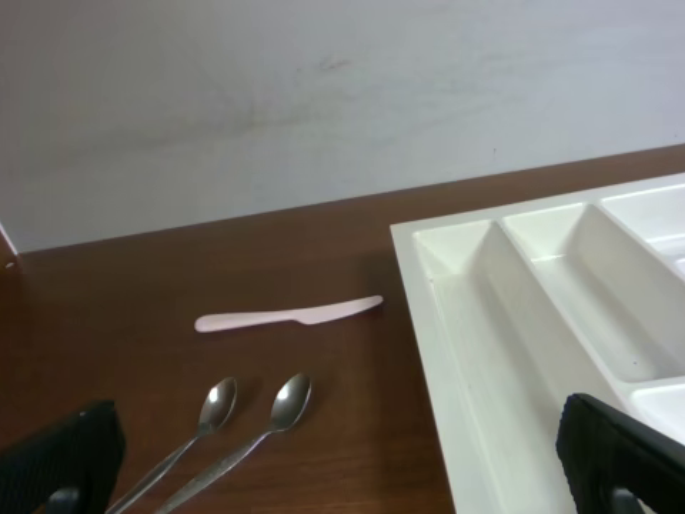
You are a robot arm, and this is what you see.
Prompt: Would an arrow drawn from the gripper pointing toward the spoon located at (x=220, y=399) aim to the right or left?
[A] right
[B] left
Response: [B]

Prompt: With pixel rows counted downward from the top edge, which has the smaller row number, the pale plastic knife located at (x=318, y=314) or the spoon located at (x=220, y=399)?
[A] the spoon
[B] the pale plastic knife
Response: [B]

